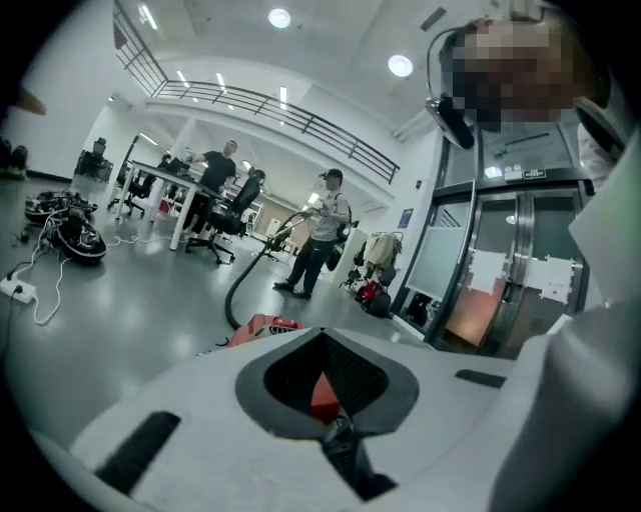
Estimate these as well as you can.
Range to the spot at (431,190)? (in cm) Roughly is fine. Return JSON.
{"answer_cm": 264}
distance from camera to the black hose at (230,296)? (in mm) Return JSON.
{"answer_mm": 994}
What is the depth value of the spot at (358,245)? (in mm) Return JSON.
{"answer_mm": 4071}
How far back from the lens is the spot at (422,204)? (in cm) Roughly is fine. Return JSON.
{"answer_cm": 263}
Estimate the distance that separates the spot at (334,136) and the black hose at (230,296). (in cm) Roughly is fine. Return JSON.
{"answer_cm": 420}
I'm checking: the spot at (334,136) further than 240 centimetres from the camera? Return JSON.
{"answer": true}
